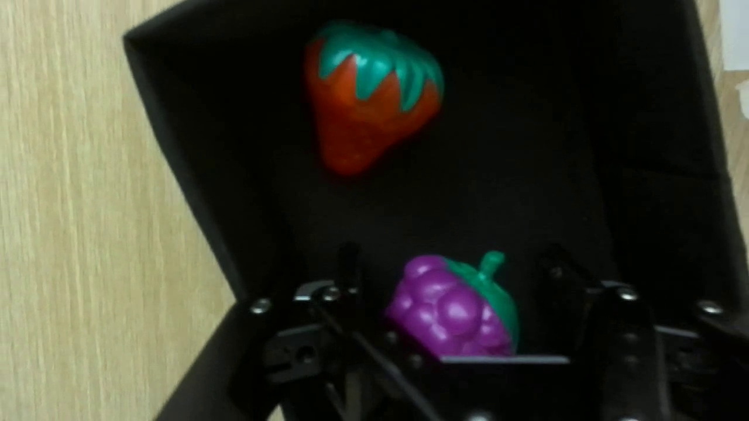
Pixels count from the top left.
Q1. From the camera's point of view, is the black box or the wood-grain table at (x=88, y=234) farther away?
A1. The wood-grain table.

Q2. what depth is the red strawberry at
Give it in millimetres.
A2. ~118 millimetres.

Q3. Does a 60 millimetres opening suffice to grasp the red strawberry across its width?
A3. Yes.

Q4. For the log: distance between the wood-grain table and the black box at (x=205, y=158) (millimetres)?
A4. ~93 millimetres.

